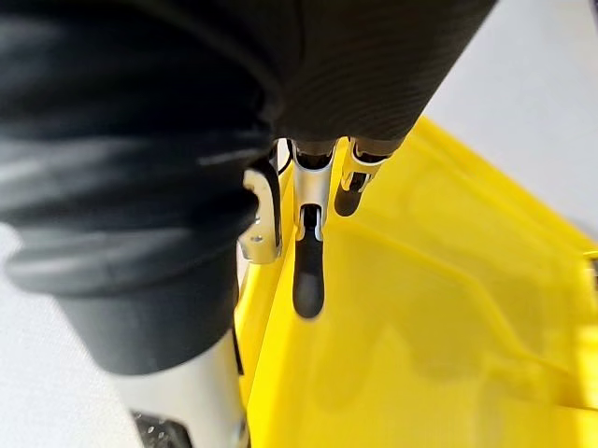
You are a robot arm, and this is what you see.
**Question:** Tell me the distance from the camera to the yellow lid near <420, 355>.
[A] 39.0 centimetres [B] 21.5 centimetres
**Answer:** [B] 21.5 centimetres

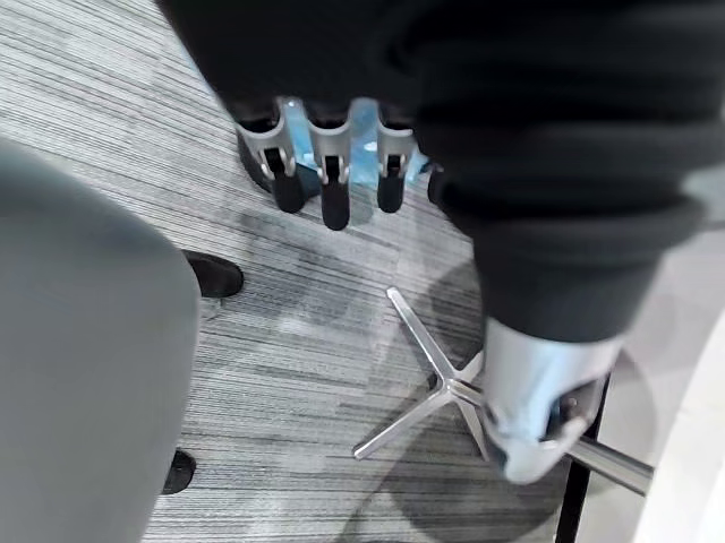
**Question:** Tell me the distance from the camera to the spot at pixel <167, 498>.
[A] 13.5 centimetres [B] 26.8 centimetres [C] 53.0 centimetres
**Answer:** [C] 53.0 centimetres

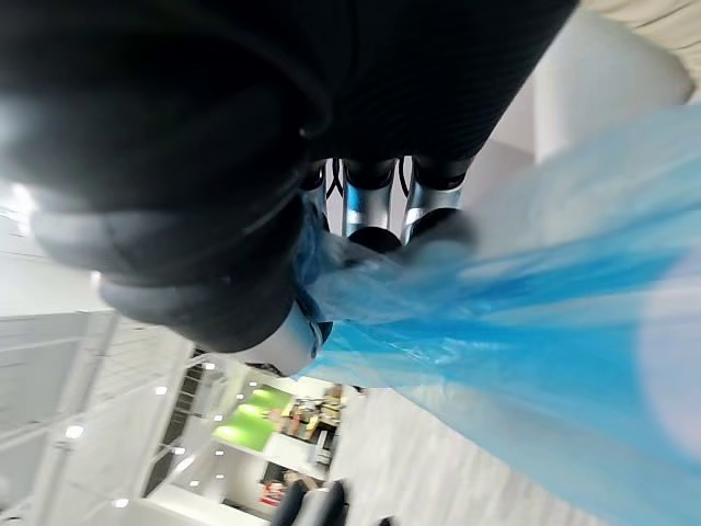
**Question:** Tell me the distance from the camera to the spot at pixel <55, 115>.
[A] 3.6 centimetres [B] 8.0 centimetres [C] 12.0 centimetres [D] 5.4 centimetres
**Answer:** [A] 3.6 centimetres

